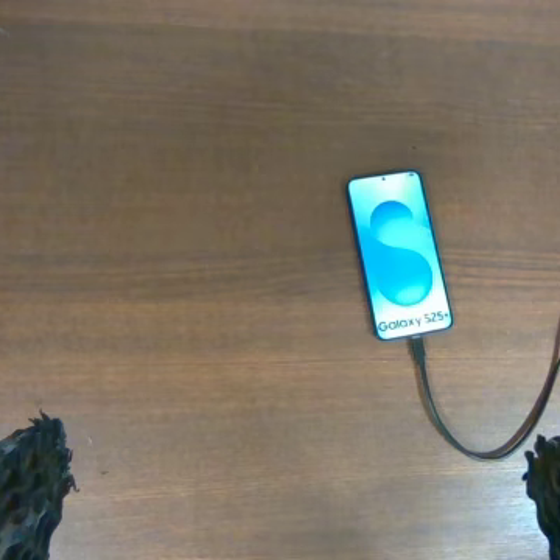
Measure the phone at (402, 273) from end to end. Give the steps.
Real size ~ 15.8 cm
Endpoints: (382, 174), (415, 334)
Apparent size = sqrt((415 - 382)**2 + (334 - 174)**2) = 163 px
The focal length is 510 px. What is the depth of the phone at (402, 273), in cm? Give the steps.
Distance from the camera = focal length * real size / apparent size = 510 * 15.8 / 163 = 49.4 cm
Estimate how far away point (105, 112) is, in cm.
48.1
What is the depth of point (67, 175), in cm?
46.7
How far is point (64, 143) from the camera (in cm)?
47.2
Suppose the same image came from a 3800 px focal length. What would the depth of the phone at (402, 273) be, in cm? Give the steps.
Distance from the camera = focal length * real size / apparent size = 3800 * 15.8 / 163 = 368.3 cm
